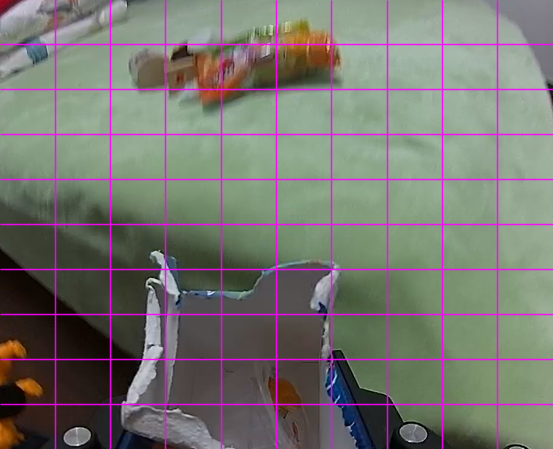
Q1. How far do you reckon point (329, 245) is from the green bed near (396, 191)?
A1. Approx. 6.0 cm.

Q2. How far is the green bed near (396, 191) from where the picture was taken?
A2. Approx. 22.1 cm.

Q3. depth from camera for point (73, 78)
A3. Approx. 59.1 cm.

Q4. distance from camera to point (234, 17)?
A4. Approx. 83.2 cm.

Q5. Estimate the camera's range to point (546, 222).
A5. Approx. 23.0 cm.

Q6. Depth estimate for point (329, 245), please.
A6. Approx. 19.9 cm.

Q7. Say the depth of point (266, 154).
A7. Approx. 25.6 cm.

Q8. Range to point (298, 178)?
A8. Approx. 23.3 cm.

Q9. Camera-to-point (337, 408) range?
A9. Approx. 8.3 cm.

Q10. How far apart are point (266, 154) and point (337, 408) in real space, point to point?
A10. Approx. 19.7 cm.

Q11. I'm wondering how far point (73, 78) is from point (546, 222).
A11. Approx. 73.4 cm.

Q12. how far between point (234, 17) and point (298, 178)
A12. Approx. 78.3 cm.

